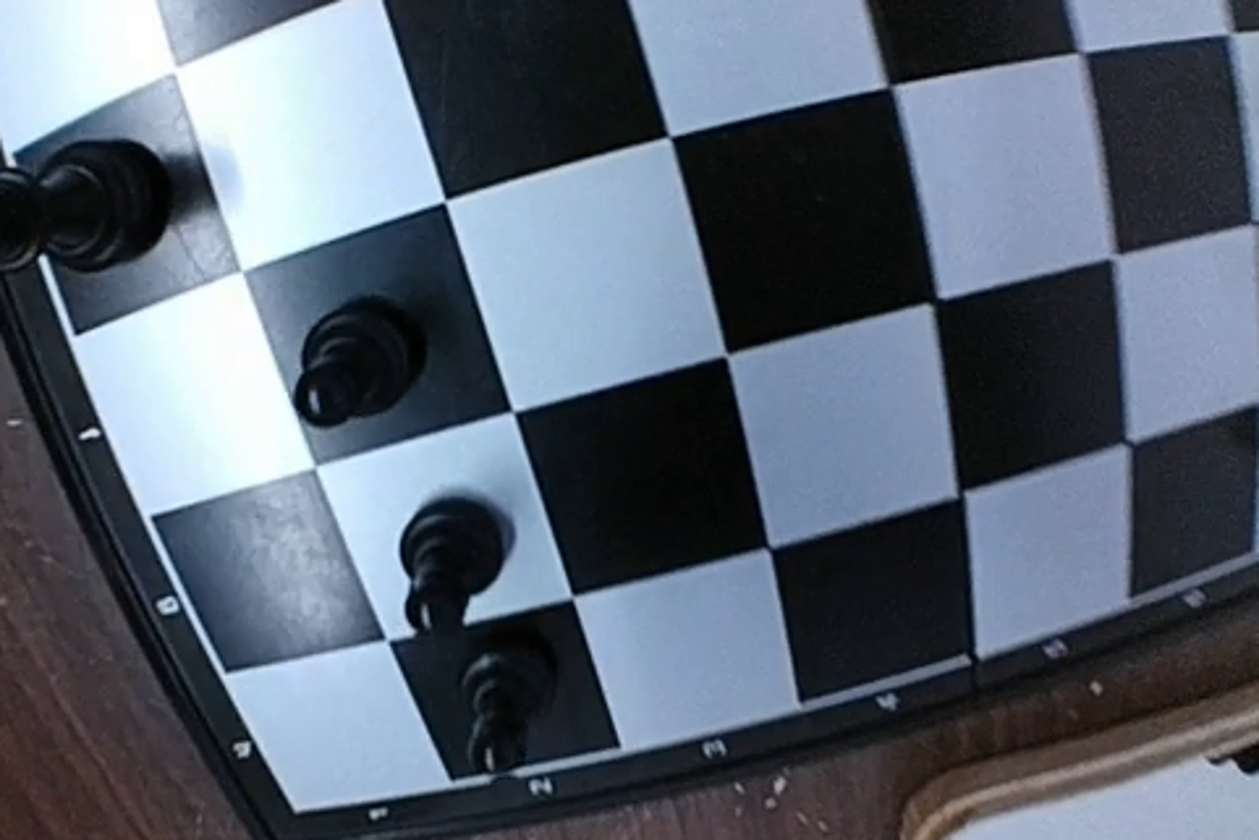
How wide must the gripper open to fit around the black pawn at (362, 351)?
1.5 cm
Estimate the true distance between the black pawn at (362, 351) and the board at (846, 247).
6.8 cm
